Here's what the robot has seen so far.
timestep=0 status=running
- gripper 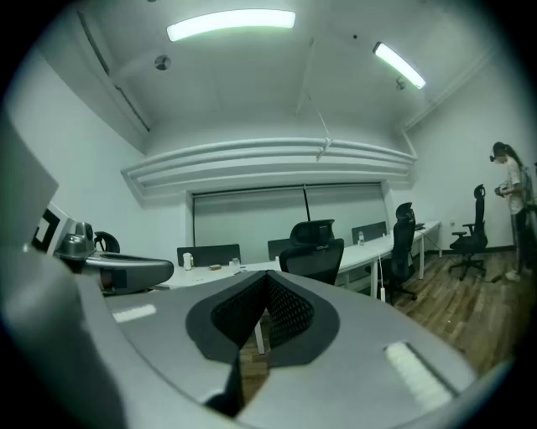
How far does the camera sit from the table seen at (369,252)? 1.07 m
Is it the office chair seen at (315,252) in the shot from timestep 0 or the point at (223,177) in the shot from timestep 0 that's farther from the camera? the point at (223,177) in the shot from timestep 0
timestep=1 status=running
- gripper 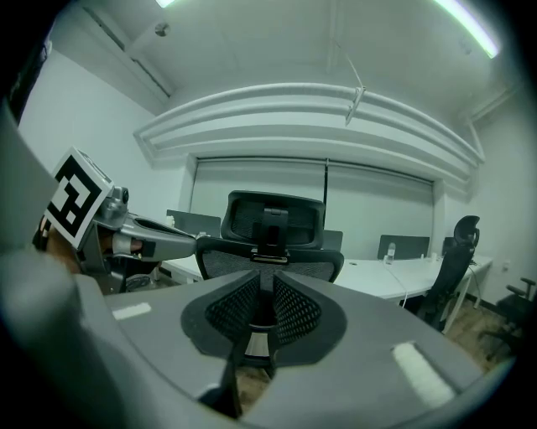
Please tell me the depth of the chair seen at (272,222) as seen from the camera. 0.29 m
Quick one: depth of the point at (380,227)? 1.13 m
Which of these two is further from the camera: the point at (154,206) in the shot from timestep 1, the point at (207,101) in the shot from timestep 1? the point at (154,206) in the shot from timestep 1
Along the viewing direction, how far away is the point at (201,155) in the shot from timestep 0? 1.31 m
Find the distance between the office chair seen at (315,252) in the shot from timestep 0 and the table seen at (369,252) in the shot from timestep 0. 0.83 m
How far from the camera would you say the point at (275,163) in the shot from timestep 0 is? 1.61 m
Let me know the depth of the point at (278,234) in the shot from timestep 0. 1.76 m
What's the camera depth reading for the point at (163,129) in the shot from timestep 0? 1.62 m
